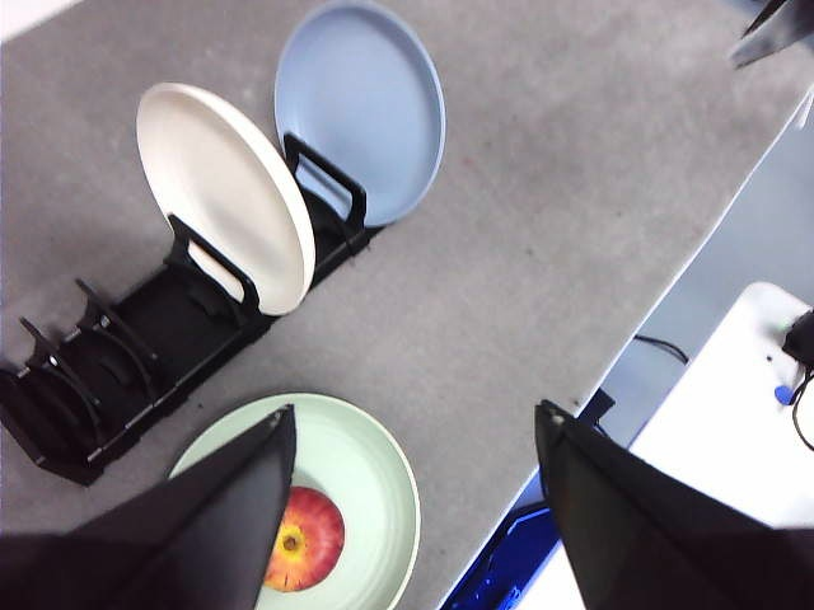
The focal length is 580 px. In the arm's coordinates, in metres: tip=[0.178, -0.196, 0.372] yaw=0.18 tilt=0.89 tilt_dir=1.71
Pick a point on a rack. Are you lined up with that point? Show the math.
Rack: at (141, 355)
Spot straight below the gripper: (402, 575)
Error right in the picture ≈ -0.203 m
Error up in the picture ≈ 0.153 m
Picture right, in the arm's axes = (cos(yaw), sin(yaw)) = (cos(0.18), sin(0.18)) = (0.984, 0.179)
Picture up, in the arm's axes = (-sin(yaw), cos(yaw)) = (-0.179, 0.984)
Move = error right × picture right + error up × picture up = -0.203 × (0.984, 0.179) + 0.153 × (-0.179, 0.984) = (-0.227, 0.114) m
Target = tip + move = (0.178, -0.196) + (-0.227, 0.114) = (-0.049, -0.082) m
Length of the move = √((-0.227)² + 0.114²) = 0.254 m
Lined up (within 0.02 m)? 0.254 ≥ 0.02, so no
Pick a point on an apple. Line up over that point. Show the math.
Apple: at (304, 540)
Spot straight below the gripper: (402, 575)
Error right in the picture ≈ -0.068 m
Error up in the picture ≈ 0.018 m
Picture right, in the arm's axes = (cos(yaw), sin(yaw)) = (cos(0.18), sin(0.18)) = (0.984, 0.179)
Picture up, in the arm's axes = (-sin(yaw), cos(yaw)) = (-0.179, 0.984)
Move = error right × picture right + error up × picture up = -0.068 × (0.984, 0.179) + 0.018 × (-0.179, 0.984) = (-0.070, 0.006) m
Target = tip + move = (0.178, -0.196) + (-0.070, 0.006) = (0.108, -0.190) m
Length of the move = √((-0.070)² + 0.006²) = 0.070 m
Lined up already (within 0.02 m)? 0.070 ≥ 0.02, so no
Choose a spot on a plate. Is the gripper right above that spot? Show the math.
Plate: at (370, 478)
Spot straight below the gripper: (402, 575)
Error right in the picture ≈ -0.026 m
Error up in the picture ≈ 0.074 m
Picture right, in the arm's axes = (cos(yaw), sin(yaw)) = (cos(0.18), sin(0.18)) = (0.984, 0.179)
Picture up, in the arm's axes = (-sin(yaw), cos(yaw)) = (-0.179, 0.984)
Move = error right × picture right + error up × picture up = -0.026 × (0.984, 0.179) + 0.074 × (-0.179, 0.984) = (-0.039, 0.068) m
Target = tip + move = (0.178, -0.196) + (-0.039, 0.068) = (0.139, -0.128) m
Length of the move = √((-0.039)² + 0.068²) = 0.078 m
Lined up (within 0.02 m)? 0.078 ≥ 0.02, so no
